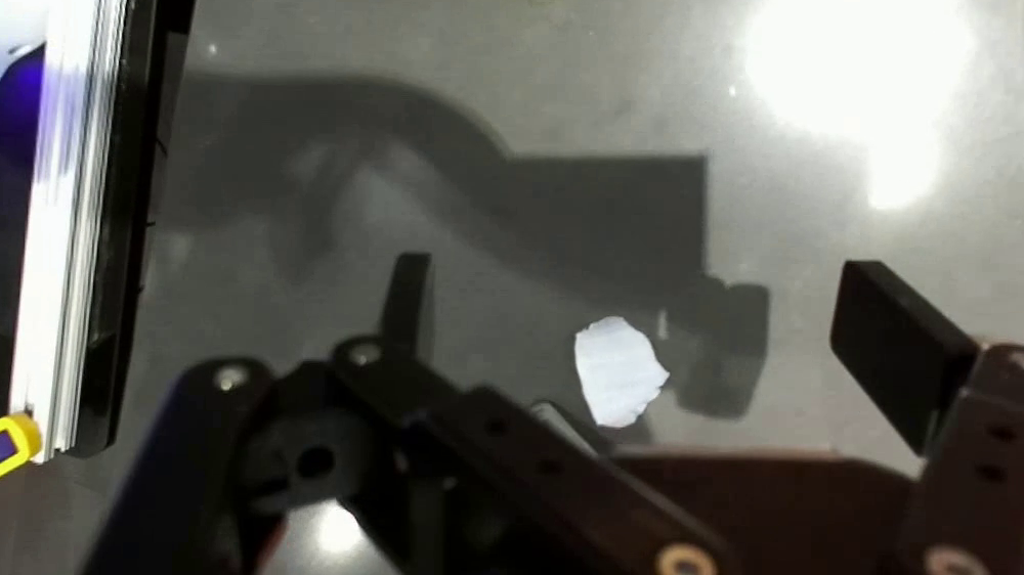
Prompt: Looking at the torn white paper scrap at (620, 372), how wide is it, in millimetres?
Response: 34mm

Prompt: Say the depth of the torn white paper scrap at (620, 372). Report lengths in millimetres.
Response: 306mm

